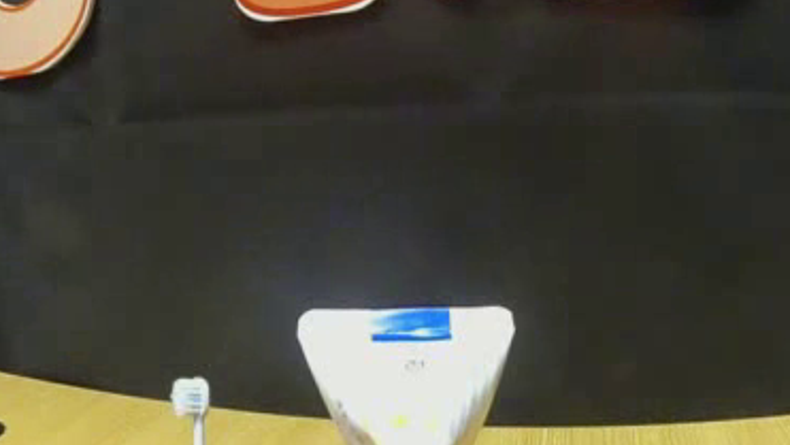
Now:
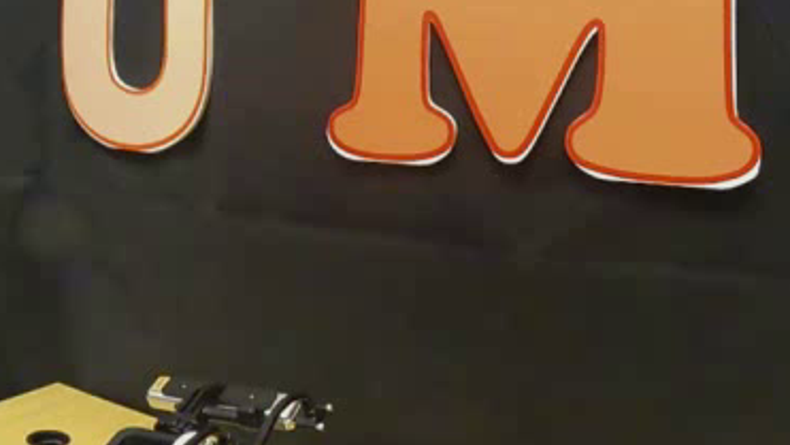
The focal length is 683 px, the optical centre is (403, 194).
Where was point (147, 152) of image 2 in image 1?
[37, 72]
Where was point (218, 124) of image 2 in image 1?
[110, 21]
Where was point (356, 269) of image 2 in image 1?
[293, 158]
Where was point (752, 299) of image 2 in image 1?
[770, 120]
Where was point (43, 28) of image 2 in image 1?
out of view
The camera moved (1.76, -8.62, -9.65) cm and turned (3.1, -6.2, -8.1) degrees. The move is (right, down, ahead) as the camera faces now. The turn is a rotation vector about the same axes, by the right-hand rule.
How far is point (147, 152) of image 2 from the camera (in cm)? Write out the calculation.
Same point in image 1: (37, 72)
Lens distortion: too large to triangulate
Depth ≈ 69.0 cm
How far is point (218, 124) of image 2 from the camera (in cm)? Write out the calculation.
Same point in image 1: (110, 21)
Lens distortion: too large to triangulate
Depth ≈ 64.0 cm
